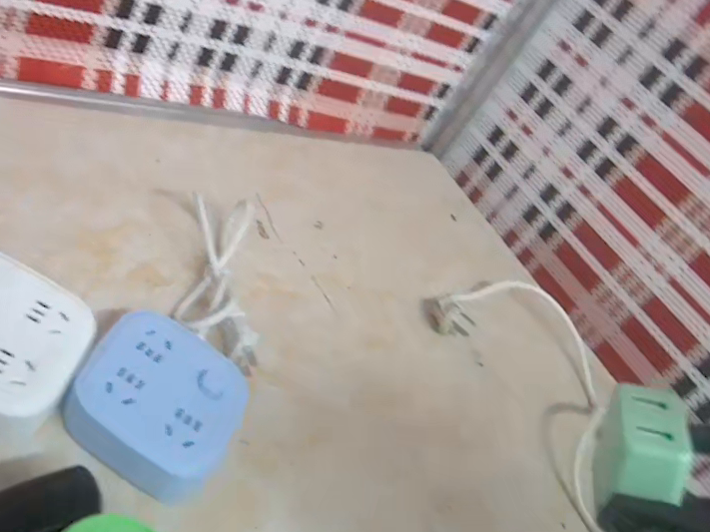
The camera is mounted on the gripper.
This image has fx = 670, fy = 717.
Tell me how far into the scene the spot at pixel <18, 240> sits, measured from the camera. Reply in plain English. The estimated depth of the spot at pixel <18, 240> from the camera is 17.7 inches.
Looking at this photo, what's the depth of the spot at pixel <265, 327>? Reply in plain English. From the viewpoint of this photo, the spot at pixel <265, 327> is 21.1 inches away.
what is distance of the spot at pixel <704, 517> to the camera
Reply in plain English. The distance between the lens and the spot at pixel <704, 517> is 10.9 inches.
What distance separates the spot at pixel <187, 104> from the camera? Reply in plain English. The depth at the spot at pixel <187, 104> is 28.7 inches.
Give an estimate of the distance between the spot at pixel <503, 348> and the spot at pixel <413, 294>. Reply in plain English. The estimated distance from the spot at pixel <413, 294> to the spot at pixel <503, 348> is 4.1 inches.
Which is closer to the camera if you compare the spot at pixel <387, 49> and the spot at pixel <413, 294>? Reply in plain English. From the camera's viewpoint, the closer of the spot at pixel <387, 49> and the spot at pixel <413, 294> is the spot at pixel <413, 294>.
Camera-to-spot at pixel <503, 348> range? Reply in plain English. From the lens, the spot at pixel <503, 348> is about 27.9 inches away.
